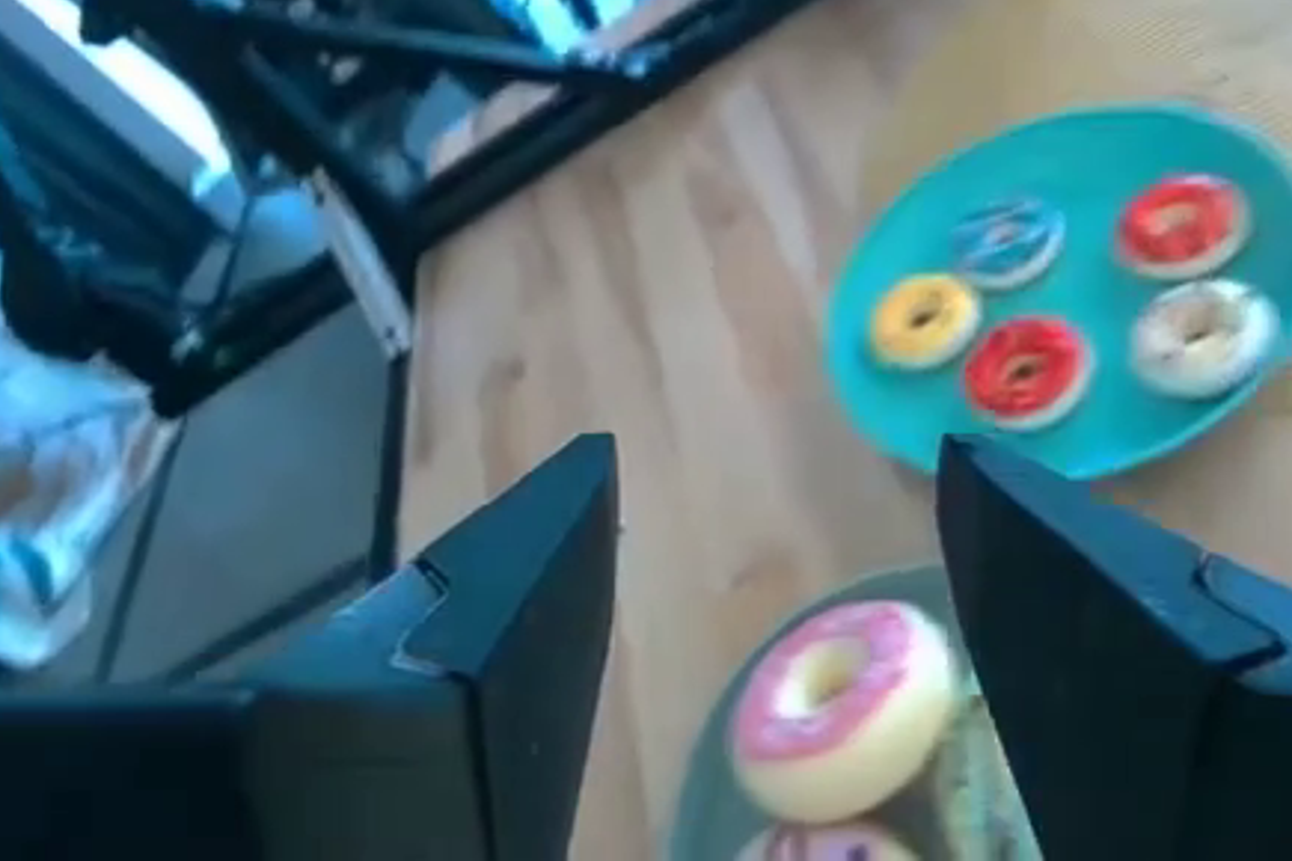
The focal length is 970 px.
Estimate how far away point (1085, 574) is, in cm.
7.4
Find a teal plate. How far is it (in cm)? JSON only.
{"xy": [1082, 158], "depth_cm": 44.6}
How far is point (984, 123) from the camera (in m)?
0.523
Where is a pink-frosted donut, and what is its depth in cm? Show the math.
Position in the image: (844, 708)
Edge pixels: (744, 785), (944, 635)
Apparent span = √((944 − 744)² + (785 − 635)²) = 250 px
Real span ≈ 8.0 cm
Distance from the camera = focal length × real span ÷ apparent span = 970 × 8.0 ÷ 250 = 31.0 cm
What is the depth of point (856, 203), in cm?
53.7
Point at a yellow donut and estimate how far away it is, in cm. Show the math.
Position in the image: (925, 322)
Edge pixels: (871, 322), (978, 322)
Apparent span = 978 − 871 = 107 px
Real span ≈ 4.7 cm
Distance from the camera = focal length × real span ÷ apparent span = 970 × 4.7 ÷ 107 = 42.6 cm
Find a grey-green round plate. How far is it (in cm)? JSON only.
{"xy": [705, 814], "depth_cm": 34.9}
